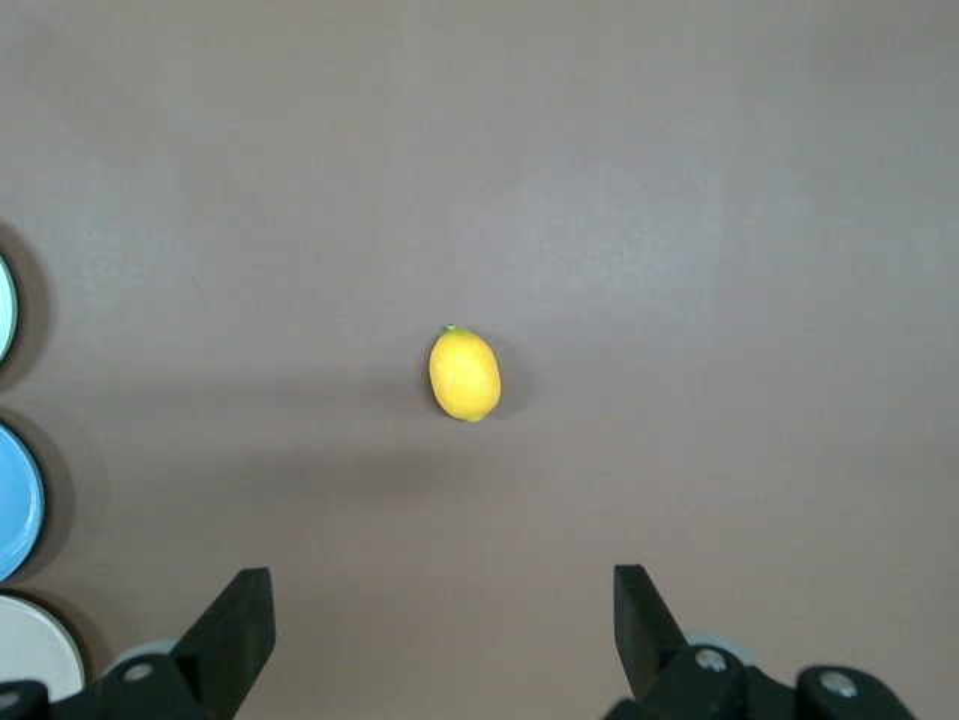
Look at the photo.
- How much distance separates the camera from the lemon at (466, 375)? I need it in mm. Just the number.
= 527
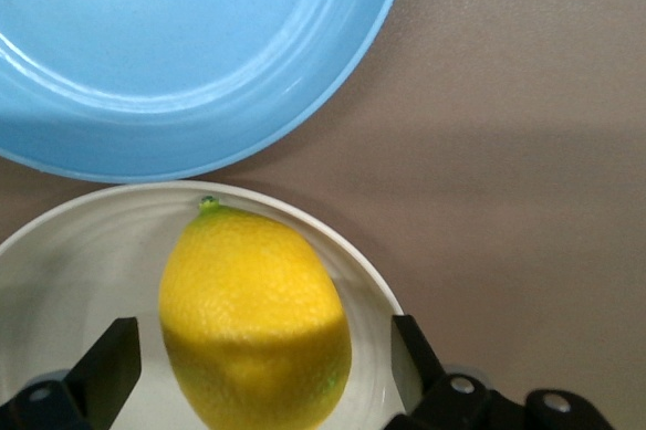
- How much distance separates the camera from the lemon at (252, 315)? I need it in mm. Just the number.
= 135
